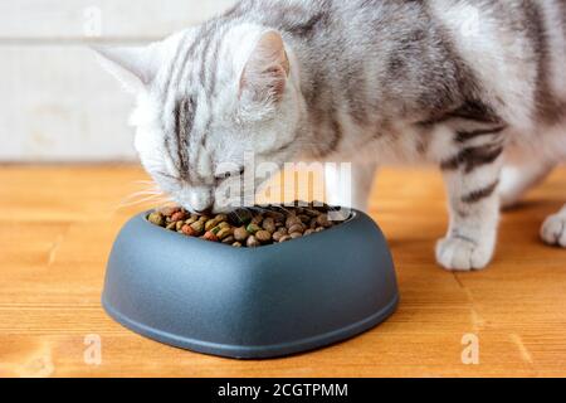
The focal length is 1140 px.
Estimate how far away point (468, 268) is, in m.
0.773
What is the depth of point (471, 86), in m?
0.742
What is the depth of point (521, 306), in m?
0.710
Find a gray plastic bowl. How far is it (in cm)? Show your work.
Position in the image: (250, 289)
Edge pixels: (105, 291), (396, 289)
Size in the image = √((396 - 105)² + (291 - 289)²) = 291 px
Actual size ≈ 16.5 cm
Distance from the camera = focal length × actual size / size in the image = 1140 × 16.5 / 291 = 64.6 cm
